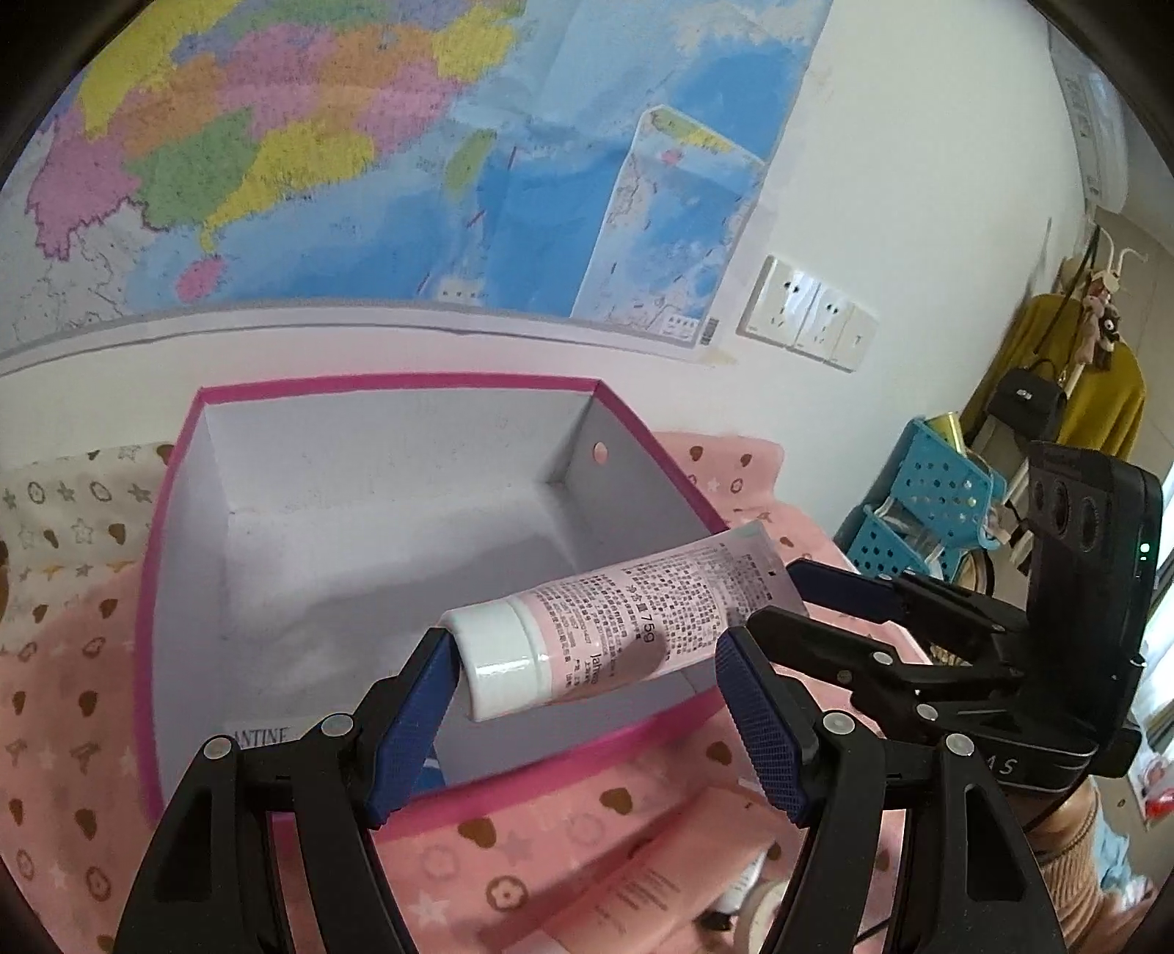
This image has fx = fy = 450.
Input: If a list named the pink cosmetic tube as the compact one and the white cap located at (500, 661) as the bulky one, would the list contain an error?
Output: yes
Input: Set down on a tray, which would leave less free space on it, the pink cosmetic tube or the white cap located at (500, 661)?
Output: the pink cosmetic tube
